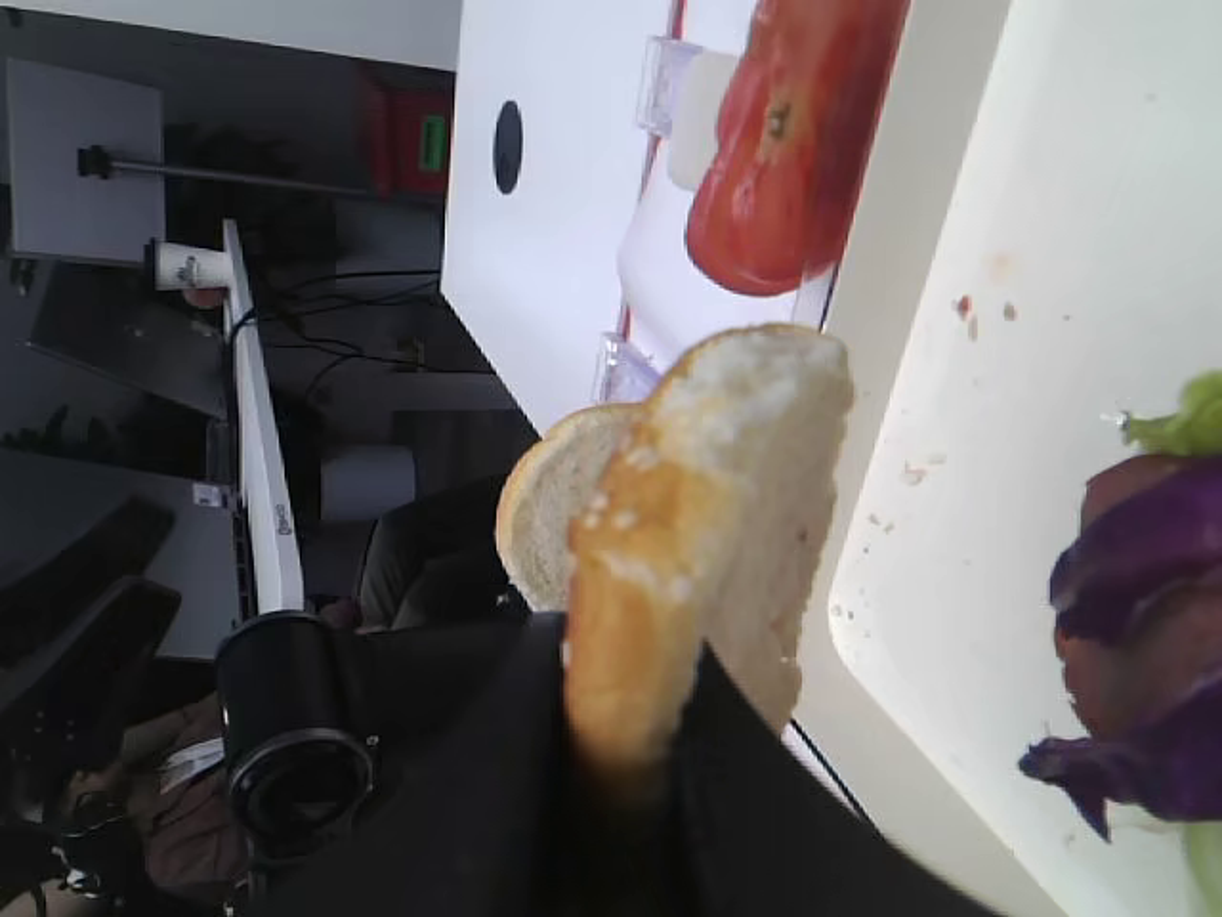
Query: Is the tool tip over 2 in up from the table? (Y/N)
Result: Y
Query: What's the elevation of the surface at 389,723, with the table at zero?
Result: 4.0 in
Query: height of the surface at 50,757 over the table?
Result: 9.0 in
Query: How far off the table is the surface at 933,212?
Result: 0.0 in
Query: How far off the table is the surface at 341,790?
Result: 4.8 in
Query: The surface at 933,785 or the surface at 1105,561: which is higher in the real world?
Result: the surface at 1105,561
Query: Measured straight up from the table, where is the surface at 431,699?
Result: 3.1 in
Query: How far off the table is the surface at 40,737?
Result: 9.1 in
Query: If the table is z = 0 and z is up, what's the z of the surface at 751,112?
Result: 1.9 in
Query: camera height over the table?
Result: 7.1 in
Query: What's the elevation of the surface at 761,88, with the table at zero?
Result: 1.9 in
